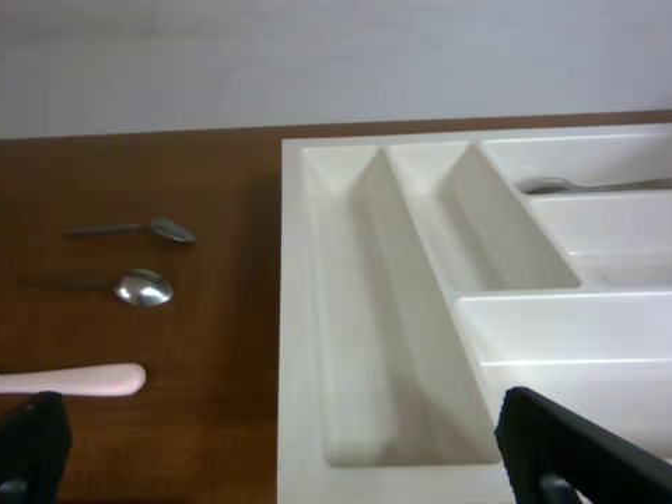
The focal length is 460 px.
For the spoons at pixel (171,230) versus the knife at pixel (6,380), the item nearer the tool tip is the knife.
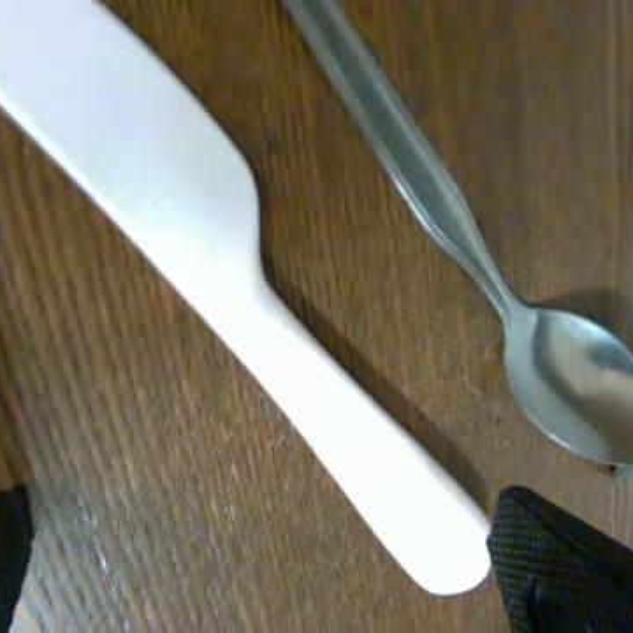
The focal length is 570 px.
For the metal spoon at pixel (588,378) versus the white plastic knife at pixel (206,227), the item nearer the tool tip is the white plastic knife.
